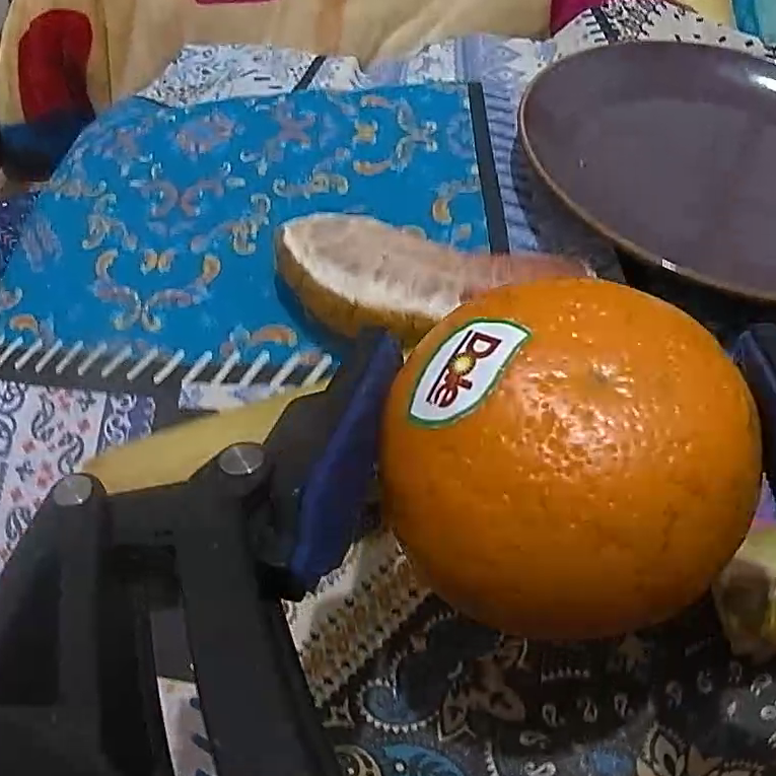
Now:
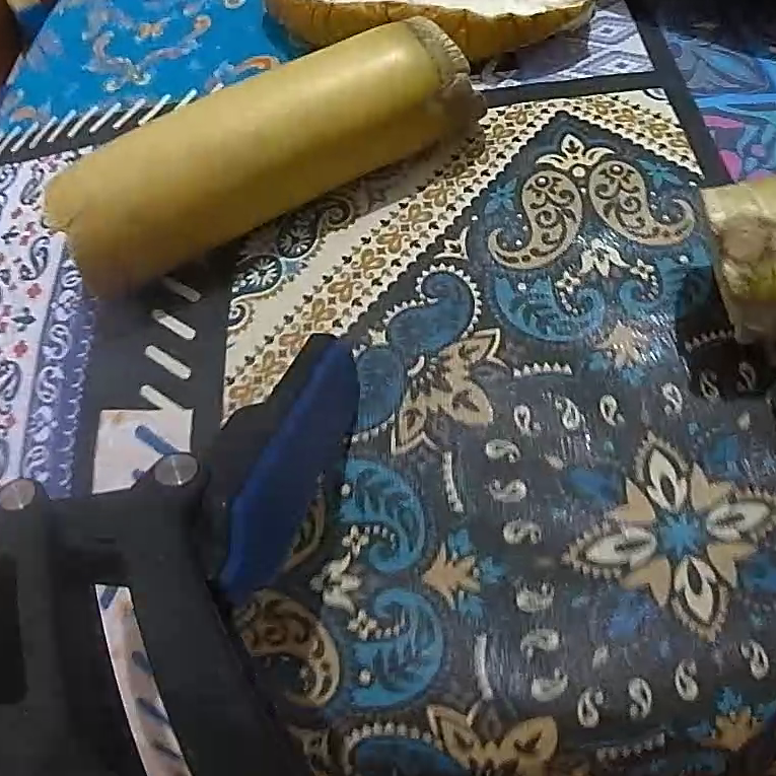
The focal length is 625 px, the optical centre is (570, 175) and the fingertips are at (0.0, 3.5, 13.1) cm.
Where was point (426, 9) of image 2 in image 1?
[452, 330]
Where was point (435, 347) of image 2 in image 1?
[472, 654]
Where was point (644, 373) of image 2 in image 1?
[651, 674]
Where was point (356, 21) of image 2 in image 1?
[380, 323]
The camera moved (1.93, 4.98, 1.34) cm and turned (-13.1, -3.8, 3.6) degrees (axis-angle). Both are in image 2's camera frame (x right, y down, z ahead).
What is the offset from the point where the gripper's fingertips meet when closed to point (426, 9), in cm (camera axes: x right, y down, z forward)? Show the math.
Match in image 1: (452, 330)
Lens distortion: small
Without the rotation = (452, 330) rotated by (13.1, 3.8, -3.6) degrees = (503, 189)
Disparity in y = 189 - 9 = 180 px
Pixels from centre = 189 - 175 = 14 px
Depth = (focal length · move down - pixels from centre · move ahead) / disparity = (625 · 4.98 - 14 · 1.34) / 180 = (3112.5 - 18.76) / 180 = 3093.74 / 180 = 17.2 cm
Right of the camera ≈ -4.2 cm
Down from the camera ≈ -4.8 cm
From the fingertips = (right, down, depth) - fingertips = (-4.2, -4.8, 17.2) - (0.0, 3.5, 13.1) = (-4.2, -8.3, 4.1) cm
Between the fingers? no
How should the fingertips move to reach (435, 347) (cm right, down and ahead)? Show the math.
Match in image 1: (472, 654)
Lens distortion: too large to triangulate
Depth by eye ≈ 12.4 cm
Right of the camera ≈ -2.8 cm
Down from the camera ≈ 3.6 cm
From the fingertips = (right, down, depth) - fingertips = (-2.8, 3.6, 12.4) - (0.0, 3.5, 13.1) = (-2.8, 0.1, -0.7) cm
Between the fingers? maybe
